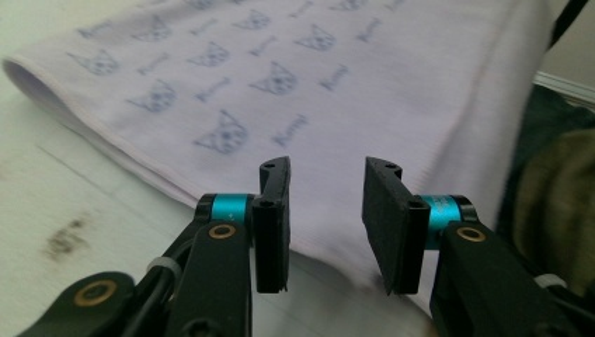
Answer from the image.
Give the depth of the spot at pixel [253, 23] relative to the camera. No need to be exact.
I'd say 26 centimeters.
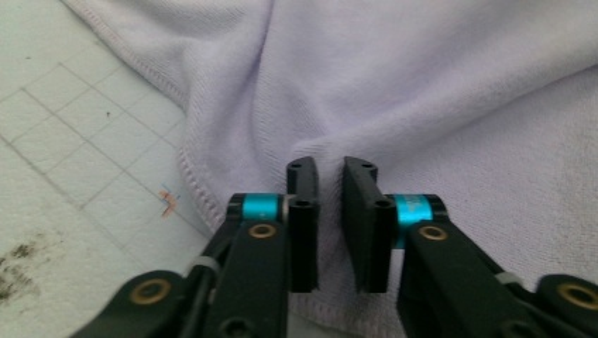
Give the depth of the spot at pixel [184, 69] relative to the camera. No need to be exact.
I'd say 13 centimeters.
